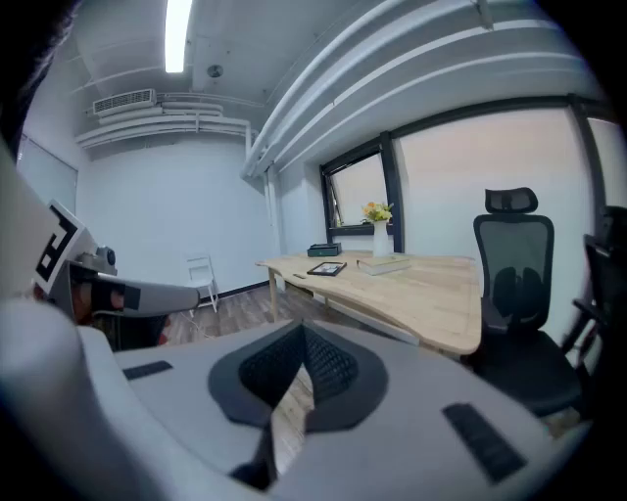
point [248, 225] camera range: 2.3 meters.
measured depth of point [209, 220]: 2.0 meters.
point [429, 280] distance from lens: 0.5 meters.
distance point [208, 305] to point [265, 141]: 2.3 meters.
